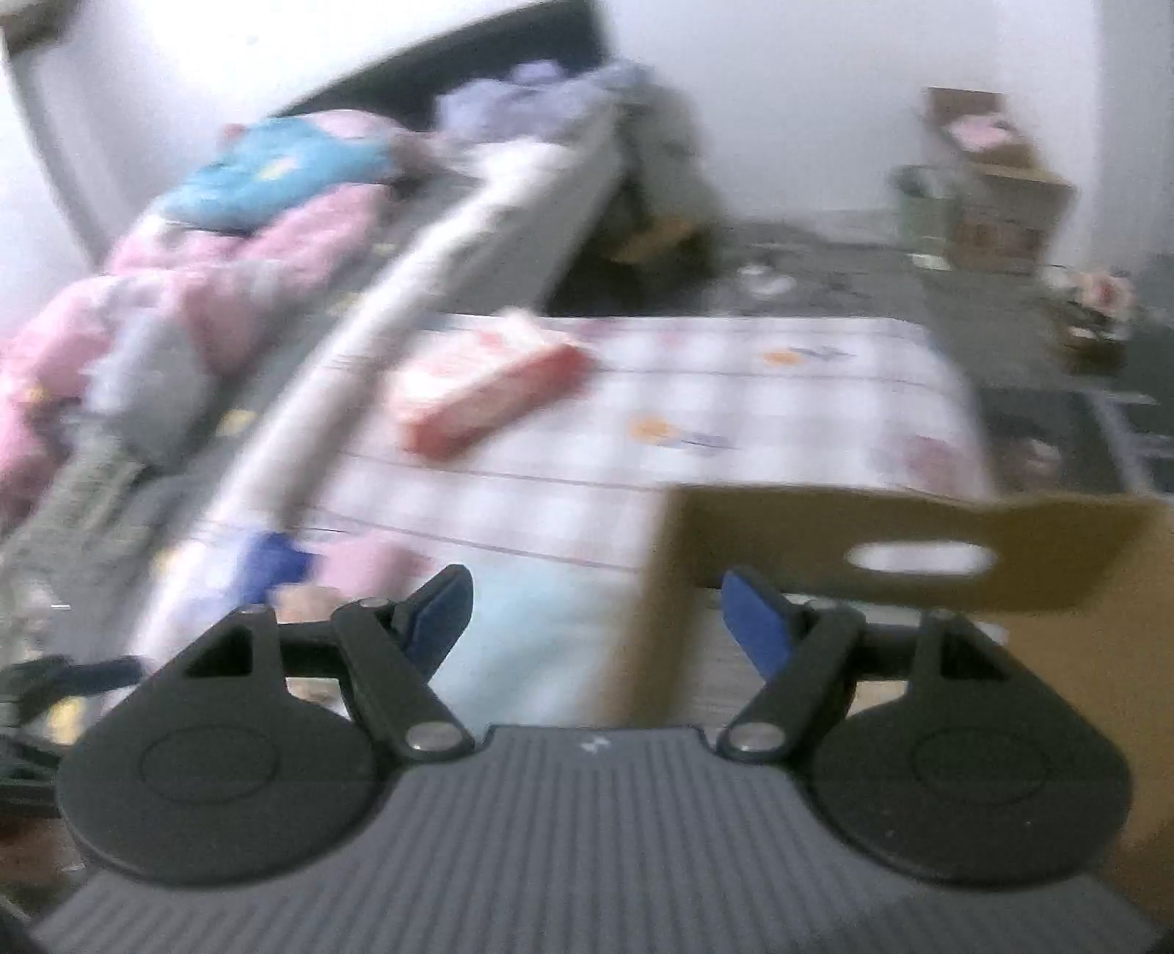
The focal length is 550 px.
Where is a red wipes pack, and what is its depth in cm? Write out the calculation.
Position in the image: (486, 376)
Edge pixels: (396, 424), (563, 332)
Apparent size = √((563 - 396)² + (424 - 332)²) = 191 px
Physical size ≈ 18.2 cm
Depth = focal length · physical size / apparent size = 550 · 18.2 / 191 = 52.4 cm
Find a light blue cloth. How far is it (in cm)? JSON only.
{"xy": [283, 160], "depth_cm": 100.4}
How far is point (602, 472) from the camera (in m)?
0.444
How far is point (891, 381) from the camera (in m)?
0.434
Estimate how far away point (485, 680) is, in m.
0.216
